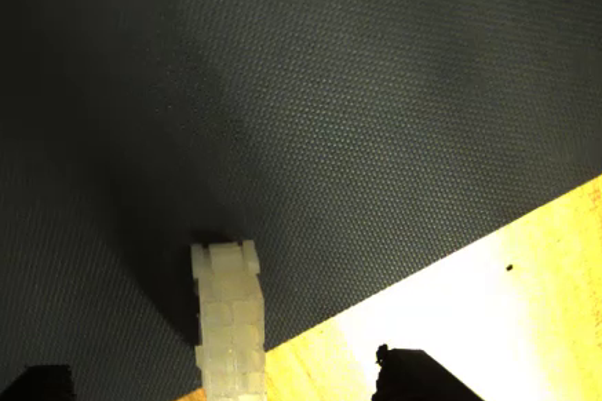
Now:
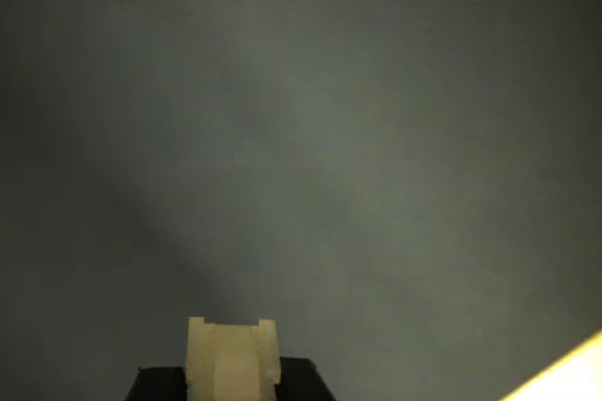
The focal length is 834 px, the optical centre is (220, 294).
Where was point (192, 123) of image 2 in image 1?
out of view
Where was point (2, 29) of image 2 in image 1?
out of view
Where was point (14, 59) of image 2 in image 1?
out of view
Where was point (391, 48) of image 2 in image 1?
out of view
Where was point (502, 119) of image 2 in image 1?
out of view
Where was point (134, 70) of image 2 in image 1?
out of view
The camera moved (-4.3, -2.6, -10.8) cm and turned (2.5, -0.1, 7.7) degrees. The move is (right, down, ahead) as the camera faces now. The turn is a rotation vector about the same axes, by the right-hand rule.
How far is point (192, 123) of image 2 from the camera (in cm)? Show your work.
Same point in image 1: out of view, so can't triangulate
Depth ≈ 21.6 cm
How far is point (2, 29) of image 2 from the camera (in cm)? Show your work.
Same point in image 1: out of view, so can't triangulate
Depth ≈ 20.3 cm
